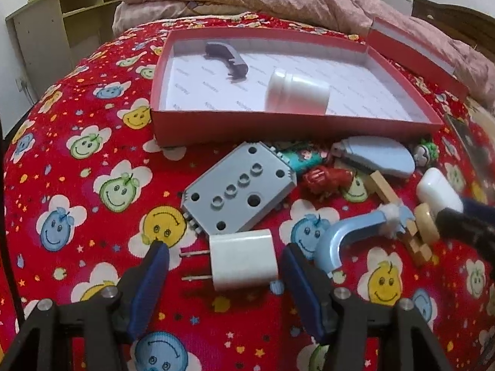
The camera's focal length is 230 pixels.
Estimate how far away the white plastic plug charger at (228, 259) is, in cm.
10.5
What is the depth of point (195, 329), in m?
0.099
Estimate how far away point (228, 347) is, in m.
0.093
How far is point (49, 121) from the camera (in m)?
0.182
